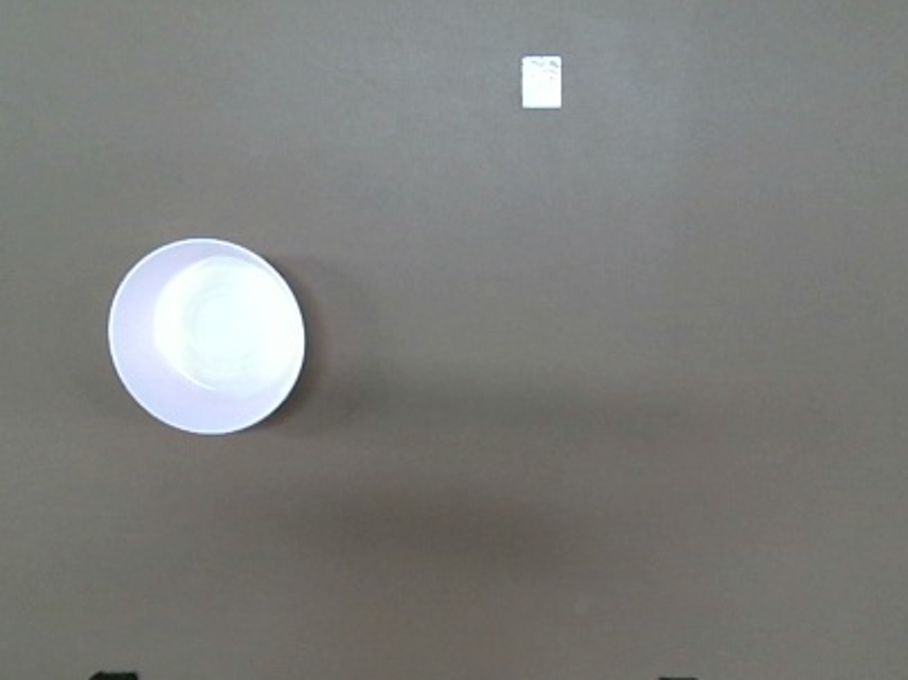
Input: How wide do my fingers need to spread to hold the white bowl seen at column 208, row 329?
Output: About 118 mm.
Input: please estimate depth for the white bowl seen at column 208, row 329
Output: About 570 mm.
